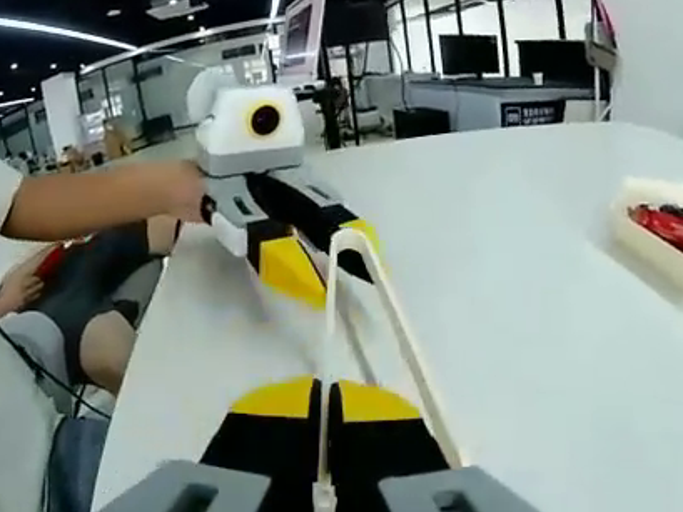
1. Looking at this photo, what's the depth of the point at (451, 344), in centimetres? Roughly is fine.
About 20 centimetres.
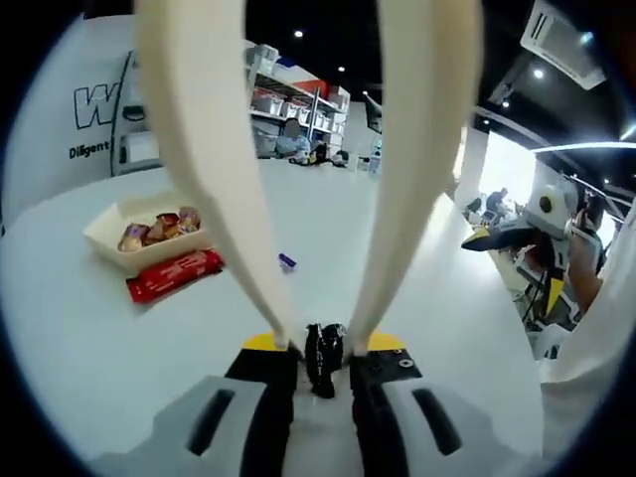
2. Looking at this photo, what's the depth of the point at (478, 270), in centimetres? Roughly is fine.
About 29 centimetres.
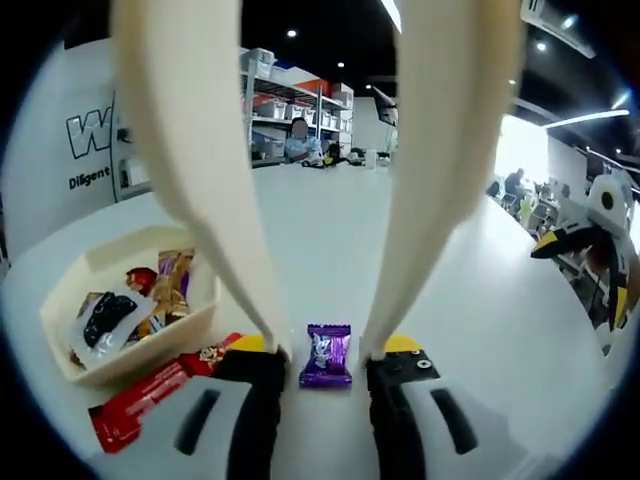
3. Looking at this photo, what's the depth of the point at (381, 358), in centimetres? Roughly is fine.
About 7 centimetres.
